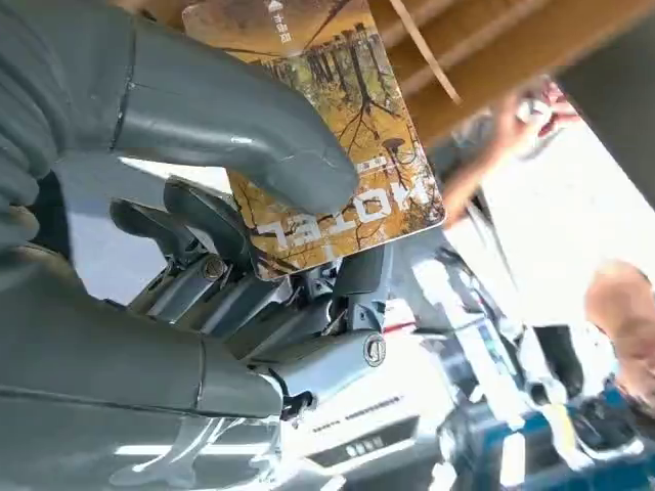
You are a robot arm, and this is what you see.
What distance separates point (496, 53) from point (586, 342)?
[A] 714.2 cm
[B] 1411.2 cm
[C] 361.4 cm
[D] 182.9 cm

[D] 182.9 cm

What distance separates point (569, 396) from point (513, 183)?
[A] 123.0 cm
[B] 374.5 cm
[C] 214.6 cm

[A] 123.0 cm

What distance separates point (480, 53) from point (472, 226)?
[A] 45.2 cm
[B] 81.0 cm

[B] 81.0 cm

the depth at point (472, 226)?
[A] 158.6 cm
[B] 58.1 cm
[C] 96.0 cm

[C] 96.0 cm

